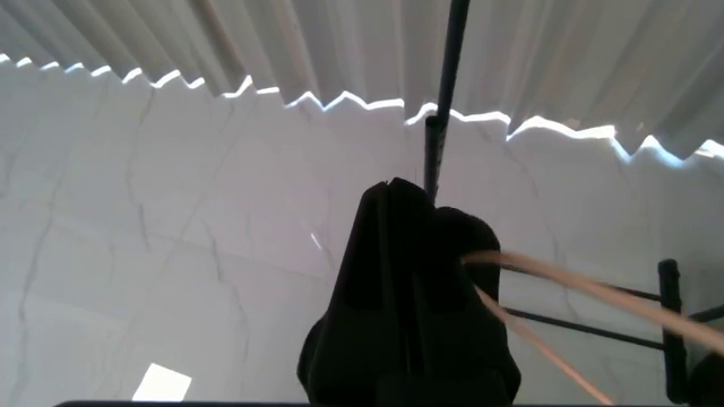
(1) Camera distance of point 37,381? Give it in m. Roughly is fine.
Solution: About 1.13 meters
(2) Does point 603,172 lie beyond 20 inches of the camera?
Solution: Yes
